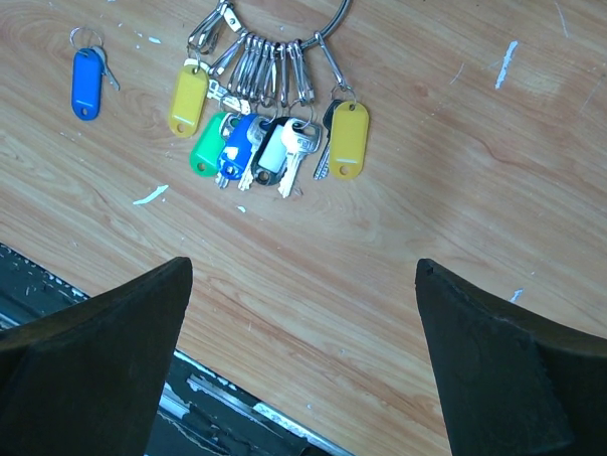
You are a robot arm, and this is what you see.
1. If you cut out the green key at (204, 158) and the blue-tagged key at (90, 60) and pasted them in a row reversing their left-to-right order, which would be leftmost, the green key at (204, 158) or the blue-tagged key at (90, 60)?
the green key
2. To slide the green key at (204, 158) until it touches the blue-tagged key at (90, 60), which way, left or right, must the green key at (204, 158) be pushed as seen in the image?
left
